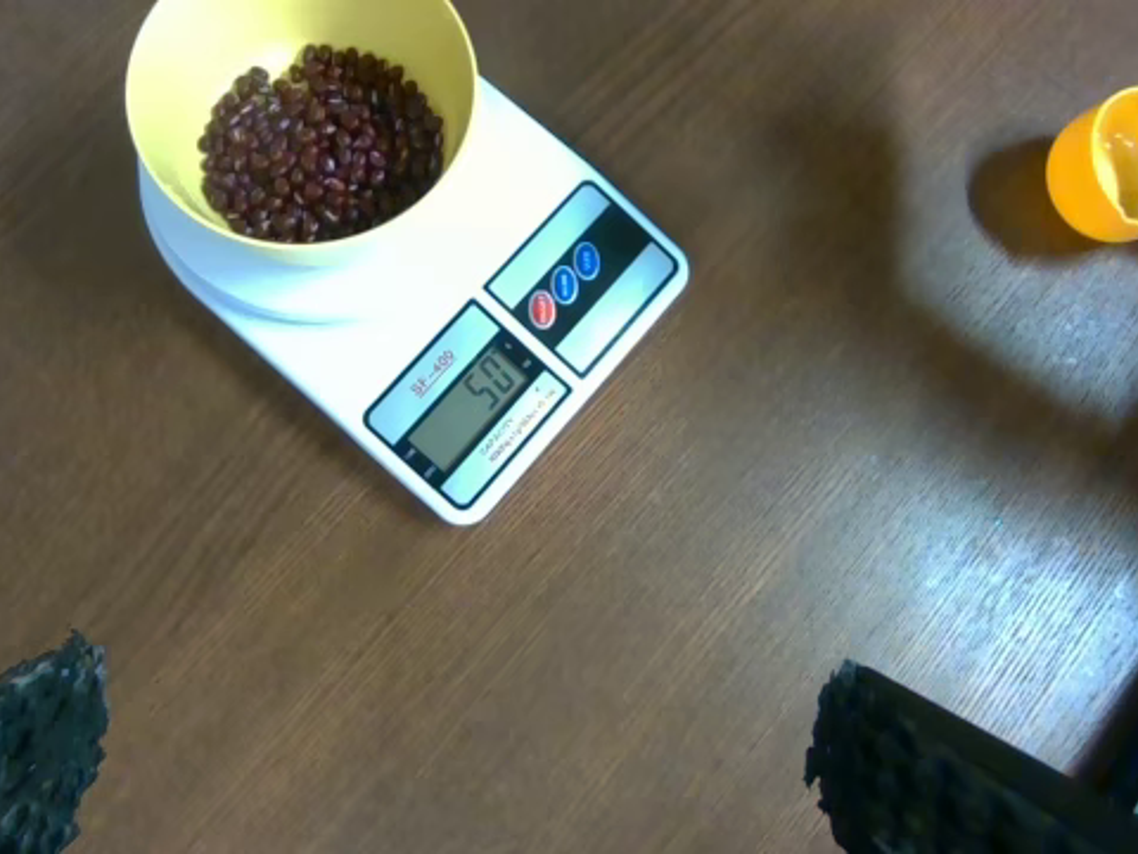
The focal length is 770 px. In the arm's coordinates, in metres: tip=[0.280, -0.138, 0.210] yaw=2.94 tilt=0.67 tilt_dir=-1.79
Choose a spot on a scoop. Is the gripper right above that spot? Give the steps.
Scoop: at (1136, 164)
Spot straight below the gripper: (459, 630)
Gap right in the image: about 0.303 m
Gap up in the image: about 0.207 m
Image right, in the arm's axes = (cos(yaw), sin(yaw)) = (cos(2.94), sin(2.94)) = (-0.980, 0.200)
Image up, in the arm's axes = (-sin(yaw), cos(yaw)) = (-0.200, -0.980)
Move = gap right * image right + gap up * image up = 0.303 * (-0.980, 0.200) + 0.207 * (-0.200, -0.980) = (-0.338, -0.142) m
Goal = tip + move = (0.280, -0.138) + (-0.338, -0.142) = (-0.058, -0.280) m
Distance to move = sqrt((-0.338)^2 + (-0.142)^2) = 0.367 m
Lined up (within 0.02 m)? 0.367 >= 0.02, so no
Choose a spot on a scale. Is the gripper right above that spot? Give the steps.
Scale: at (627, 283)
Spot straight below the gripper: (459, 630)
Gap right in the image: about 0.069 m
Gap up in the image: about 0.143 m
Image right, in the arm's axes = (cos(yaw), sin(yaw)) = (cos(2.94), sin(2.94)) = (-0.980, 0.200)
Image up, in the arm's axes = (-sin(yaw), cos(yaw)) = (-0.200, -0.980)
Move = gap right * image right + gap up * image up = 0.069 * (-0.980, 0.200) + 0.143 * (-0.200, -0.980) = (-0.096, -0.126) m
Goal = tip + move = (0.280, -0.138) + (-0.096, -0.126) = (0.184, -0.264) m
Distance to move = sqrt((-0.096)^2 + (-0.126)^2) = 0.158 m
Lined up (within 0.02 m)? 0.158 >= 0.02, so no
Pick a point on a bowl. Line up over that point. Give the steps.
Bowl: at (169, 107)
Spot straight below the gripper: (459, 630)
Gap right in the image: about -0.108 m
Gap up in the image: about 0.185 m
Image right, in the arm's axes = (cos(yaw), sin(yaw)) = (cos(2.94), sin(2.94)) = (-0.980, 0.200)
Image up, in the arm's axes = (-sin(yaw), cos(yaw)) = (-0.200, -0.980)
Move = gap right * image right + gap up * image up = -0.108 * (-0.980, 0.200) + 0.185 * (-0.200, -0.980) = (0.069, -0.203) m
Goal = tip + move = (0.280, -0.138) + (0.069, -0.203) = (0.349, -0.341) m
Distance to move = sqrt(0.069^2 + (-0.203)^2) = 0.214 m
Lined up already (within 0.02 m)? 0.214 >= 0.02, so no
